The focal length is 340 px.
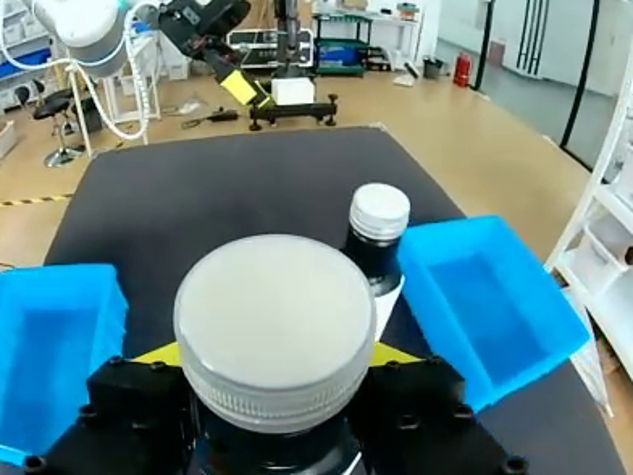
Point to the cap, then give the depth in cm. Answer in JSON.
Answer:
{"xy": [275, 320], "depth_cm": 7.1}

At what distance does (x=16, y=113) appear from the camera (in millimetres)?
2717

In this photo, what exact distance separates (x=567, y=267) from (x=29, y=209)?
2974 millimetres

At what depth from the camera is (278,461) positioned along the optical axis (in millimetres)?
79

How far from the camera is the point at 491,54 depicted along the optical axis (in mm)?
3439

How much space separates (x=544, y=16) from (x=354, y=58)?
2429 mm

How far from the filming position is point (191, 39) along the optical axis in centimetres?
35.2

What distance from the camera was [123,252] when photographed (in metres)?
0.429

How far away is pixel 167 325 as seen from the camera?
357 mm

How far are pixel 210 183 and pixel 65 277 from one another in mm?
319

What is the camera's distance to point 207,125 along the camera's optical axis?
2516 millimetres

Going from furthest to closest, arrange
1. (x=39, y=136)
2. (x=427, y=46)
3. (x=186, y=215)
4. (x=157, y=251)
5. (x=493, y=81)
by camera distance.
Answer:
(x=427, y=46) > (x=493, y=81) > (x=39, y=136) > (x=186, y=215) > (x=157, y=251)

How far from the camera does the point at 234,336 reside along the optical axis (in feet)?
0.221

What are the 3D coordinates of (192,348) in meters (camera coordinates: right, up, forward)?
(-0.025, -0.023, 0.065)

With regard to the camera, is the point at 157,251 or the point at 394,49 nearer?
the point at 157,251

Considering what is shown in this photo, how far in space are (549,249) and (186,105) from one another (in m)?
3.094

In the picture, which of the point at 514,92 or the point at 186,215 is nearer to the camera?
the point at 186,215

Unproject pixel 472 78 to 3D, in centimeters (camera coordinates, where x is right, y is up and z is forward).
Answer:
(213.0, 207.5, 388.0)
